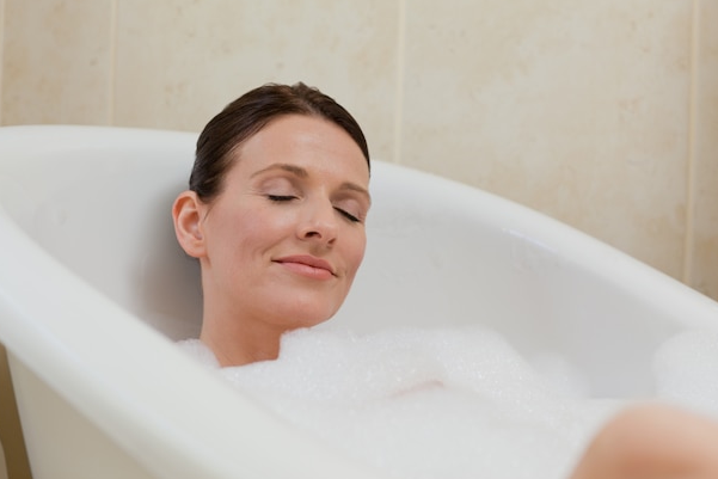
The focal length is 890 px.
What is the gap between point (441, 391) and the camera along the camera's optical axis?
855 mm

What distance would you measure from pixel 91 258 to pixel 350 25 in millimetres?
645

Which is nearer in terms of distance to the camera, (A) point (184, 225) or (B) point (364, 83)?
(A) point (184, 225)

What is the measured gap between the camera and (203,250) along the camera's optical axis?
1040mm

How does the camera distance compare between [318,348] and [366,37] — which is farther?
[366,37]

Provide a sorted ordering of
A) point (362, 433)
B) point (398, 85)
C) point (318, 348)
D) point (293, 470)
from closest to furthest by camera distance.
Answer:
point (293, 470) → point (362, 433) → point (318, 348) → point (398, 85)

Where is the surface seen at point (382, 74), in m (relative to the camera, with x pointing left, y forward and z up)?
(-0.04, 1.45, 0.27)

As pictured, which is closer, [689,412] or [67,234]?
[689,412]

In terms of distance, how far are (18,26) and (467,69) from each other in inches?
31.9

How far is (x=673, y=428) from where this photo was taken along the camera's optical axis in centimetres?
38

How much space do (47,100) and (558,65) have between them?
884mm

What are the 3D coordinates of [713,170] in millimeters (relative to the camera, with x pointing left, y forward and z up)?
(-545, 1370, 106)

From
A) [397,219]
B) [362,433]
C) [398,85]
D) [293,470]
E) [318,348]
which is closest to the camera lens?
[293,470]

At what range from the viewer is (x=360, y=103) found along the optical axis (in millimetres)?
1451

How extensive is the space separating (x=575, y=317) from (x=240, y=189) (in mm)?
449

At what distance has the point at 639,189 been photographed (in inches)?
54.7

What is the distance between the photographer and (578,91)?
1.40 metres

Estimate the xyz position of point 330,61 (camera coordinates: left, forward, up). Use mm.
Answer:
(47, 1456, 290)

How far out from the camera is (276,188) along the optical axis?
3.24 feet

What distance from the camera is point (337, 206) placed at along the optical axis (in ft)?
3.40

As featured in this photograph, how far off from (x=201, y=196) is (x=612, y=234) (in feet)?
2.24

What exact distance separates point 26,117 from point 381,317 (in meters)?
0.81

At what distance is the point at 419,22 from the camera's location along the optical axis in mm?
1444
